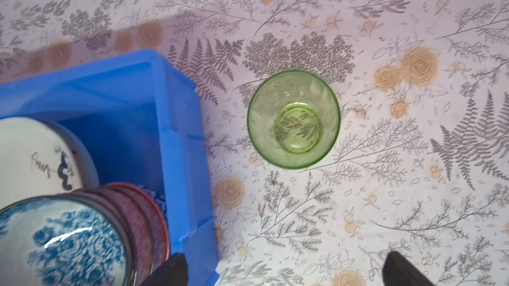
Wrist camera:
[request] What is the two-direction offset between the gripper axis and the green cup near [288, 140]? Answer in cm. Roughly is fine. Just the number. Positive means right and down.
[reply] [1, 4]
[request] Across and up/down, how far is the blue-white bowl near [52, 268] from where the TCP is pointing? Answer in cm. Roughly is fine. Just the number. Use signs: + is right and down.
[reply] [-22, 11]
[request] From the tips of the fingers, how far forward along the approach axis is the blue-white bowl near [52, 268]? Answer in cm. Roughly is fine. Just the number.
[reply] 8
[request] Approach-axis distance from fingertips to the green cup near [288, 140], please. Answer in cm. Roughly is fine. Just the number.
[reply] 20
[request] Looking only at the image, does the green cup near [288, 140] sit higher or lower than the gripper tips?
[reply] higher
